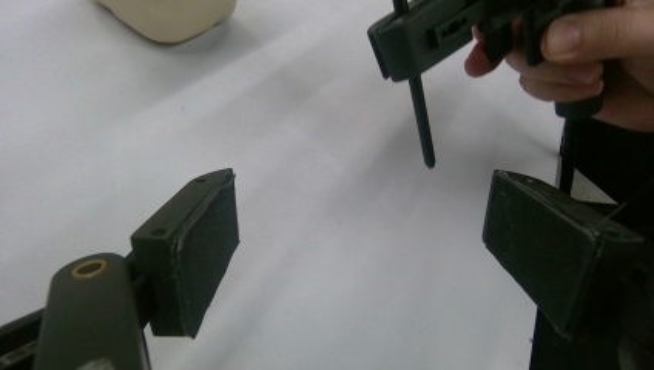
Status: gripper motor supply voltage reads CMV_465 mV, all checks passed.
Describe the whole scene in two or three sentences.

Two dark gripper jaws are open over a plain white surface. At the upper right, a hand holds a dark tool with a thin rod pointing down. Part of a cream-coloured object shows at the top left edge.

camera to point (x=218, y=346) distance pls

5.9 inches

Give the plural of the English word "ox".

Oxen

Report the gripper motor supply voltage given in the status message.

The gripper motor supply voltage is CMV_465 mV.

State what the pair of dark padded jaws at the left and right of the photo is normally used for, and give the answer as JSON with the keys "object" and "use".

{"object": "gripper jaws", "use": "grasping and holding objects"}

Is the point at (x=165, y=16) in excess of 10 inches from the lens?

Nope

